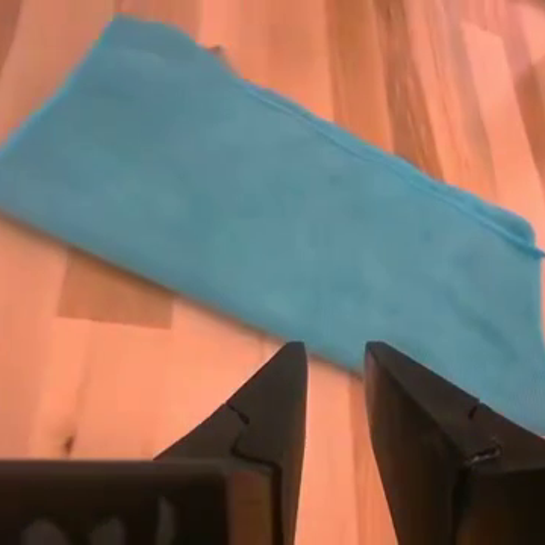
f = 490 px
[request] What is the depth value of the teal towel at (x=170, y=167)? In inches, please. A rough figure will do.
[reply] 10 inches
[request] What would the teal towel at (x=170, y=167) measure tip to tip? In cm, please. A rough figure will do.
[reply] 30 centimeters
